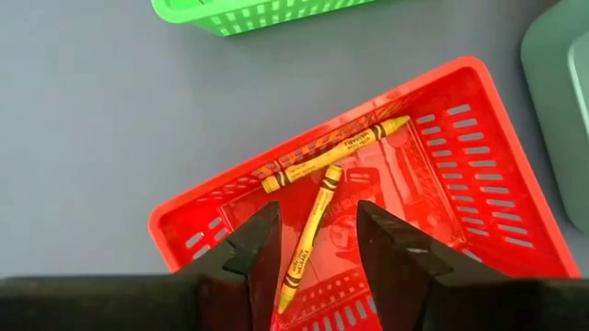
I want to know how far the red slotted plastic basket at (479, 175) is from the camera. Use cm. 15 centimetres
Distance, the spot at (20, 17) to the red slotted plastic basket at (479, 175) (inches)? 10 inches
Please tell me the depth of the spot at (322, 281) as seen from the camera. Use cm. 18 centimetres
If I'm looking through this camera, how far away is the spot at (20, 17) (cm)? 17 centimetres
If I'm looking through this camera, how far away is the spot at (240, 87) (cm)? 17 centimetres
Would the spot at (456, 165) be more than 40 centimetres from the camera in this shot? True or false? false
